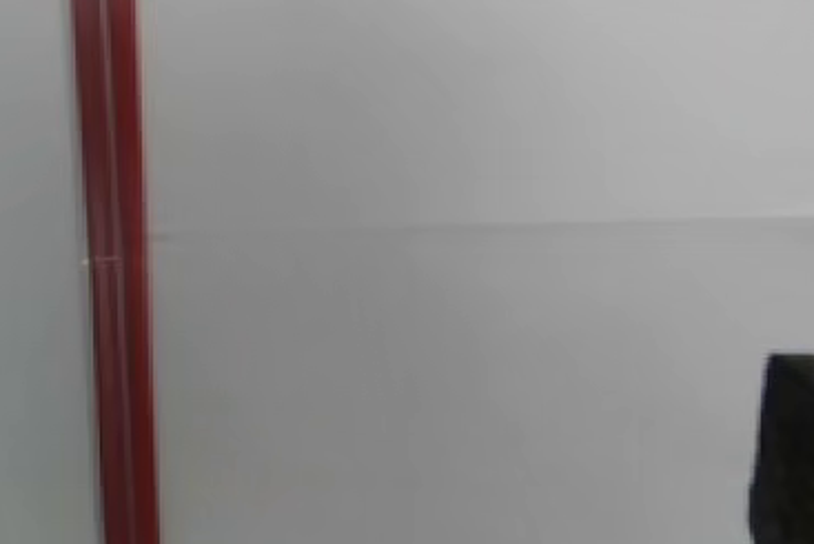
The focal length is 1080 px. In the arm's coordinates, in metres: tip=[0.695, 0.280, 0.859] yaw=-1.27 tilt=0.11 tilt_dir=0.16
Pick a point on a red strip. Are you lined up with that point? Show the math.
Red strip: at (118, 263)
Where the gripper would land: (330, 212)
Error right in the picture ~ -0.041 m
Error up in the picture ~ -0.010 m
Picture right, in the arm's axes = (cos(yaw), sin(yaw)) = (cos(-1.27), sin(-1.27)) = (0.296, -0.955)
Picture up, in the arm's axes = (-sin(yaw), cos(yaw)) = (0.955, 0.296)
Move = error right * picture right + error up * picture up = -0.041 * (0.296, -0.955) + (-0.010) * (0.955, 0.296) = (-0.022, 0.036) m
Target = tip + move = (0.695, 0.280) + (-0.022, 0.036) = (0.673, 0.316) m
Length of the move = sqrt((-0.022)**2 + 0.036**2) = 0.042 m
Lined up (within 0.02 m)? 0.042 >= 0.02, so no
